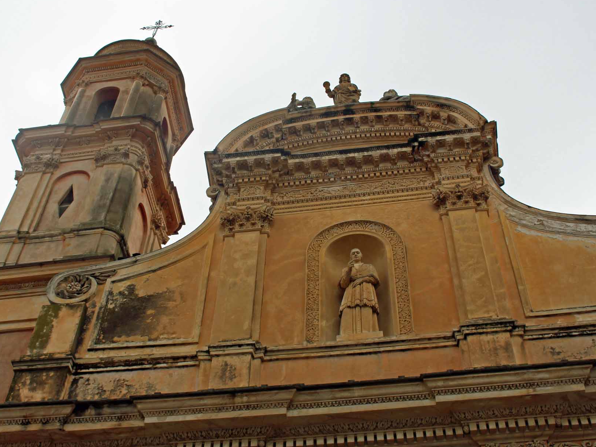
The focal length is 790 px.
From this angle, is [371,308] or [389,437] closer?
[389,437]

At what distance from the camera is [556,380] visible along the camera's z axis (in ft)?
29.3

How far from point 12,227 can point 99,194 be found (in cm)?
180

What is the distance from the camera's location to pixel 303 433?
30.6 ft

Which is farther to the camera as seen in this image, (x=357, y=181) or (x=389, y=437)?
(x=357, y=181)

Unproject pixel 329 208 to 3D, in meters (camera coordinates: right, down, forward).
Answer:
(0.51, -0.26, 12.99)

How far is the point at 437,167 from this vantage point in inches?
512

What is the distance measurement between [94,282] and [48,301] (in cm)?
119

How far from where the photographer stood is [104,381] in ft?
35.0

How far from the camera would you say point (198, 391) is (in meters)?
9.57

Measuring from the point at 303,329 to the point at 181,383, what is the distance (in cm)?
186

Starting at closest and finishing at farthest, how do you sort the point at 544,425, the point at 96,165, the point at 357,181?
the point at 544,425 < the point at 357,181 < the point at 96,165

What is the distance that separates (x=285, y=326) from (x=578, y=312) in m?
3.99

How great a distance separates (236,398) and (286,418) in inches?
25.7

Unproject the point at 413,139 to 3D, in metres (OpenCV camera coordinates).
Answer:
(1.96, -1.43, 13.37)

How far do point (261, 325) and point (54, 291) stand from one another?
332 cm

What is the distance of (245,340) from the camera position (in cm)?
1064

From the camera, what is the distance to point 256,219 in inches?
499

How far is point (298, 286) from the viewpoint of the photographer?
11.8 meters

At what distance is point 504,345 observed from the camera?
10.1 m

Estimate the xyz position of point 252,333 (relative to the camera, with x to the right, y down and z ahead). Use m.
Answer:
(-0.63, 1.53, 10.99)

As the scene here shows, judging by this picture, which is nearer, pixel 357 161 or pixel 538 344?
pixel 538 344

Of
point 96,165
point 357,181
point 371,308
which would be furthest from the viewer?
point 96,165
